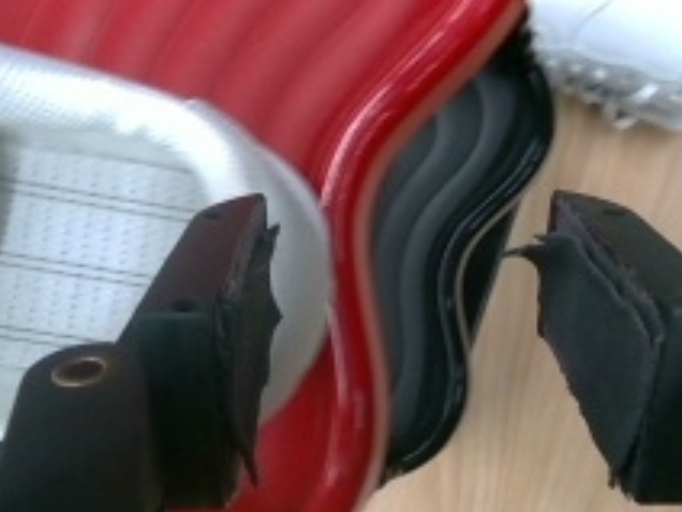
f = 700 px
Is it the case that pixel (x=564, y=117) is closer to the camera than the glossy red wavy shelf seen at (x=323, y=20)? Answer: No
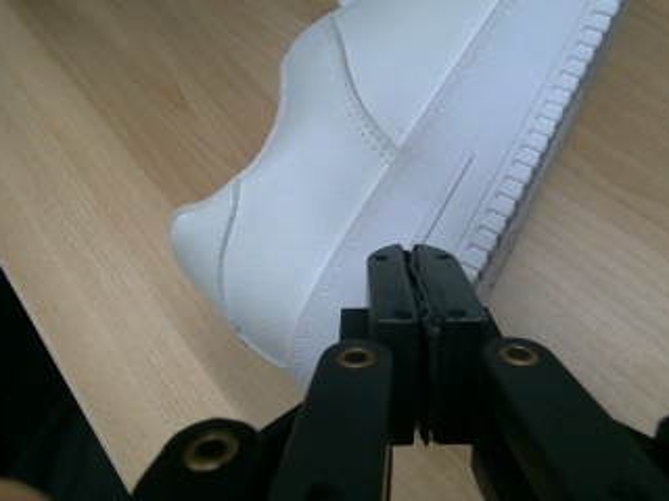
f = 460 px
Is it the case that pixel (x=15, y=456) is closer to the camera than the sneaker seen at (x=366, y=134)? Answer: No
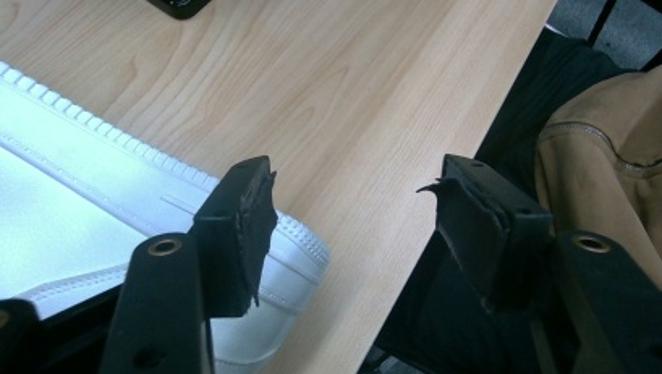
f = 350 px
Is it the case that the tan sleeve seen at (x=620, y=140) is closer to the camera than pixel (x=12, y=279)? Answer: No
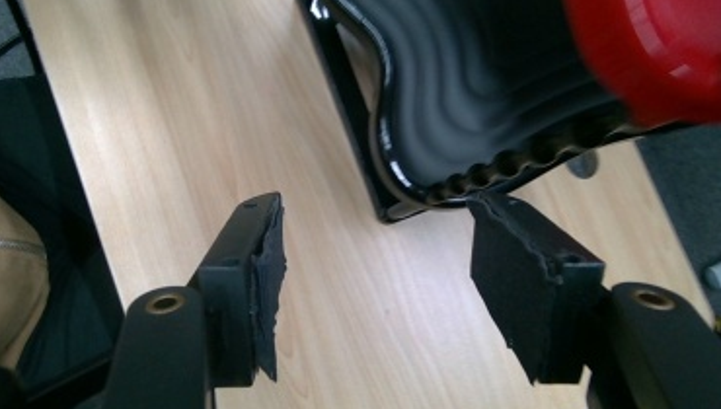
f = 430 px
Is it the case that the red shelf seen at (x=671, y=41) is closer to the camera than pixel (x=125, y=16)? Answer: Yes
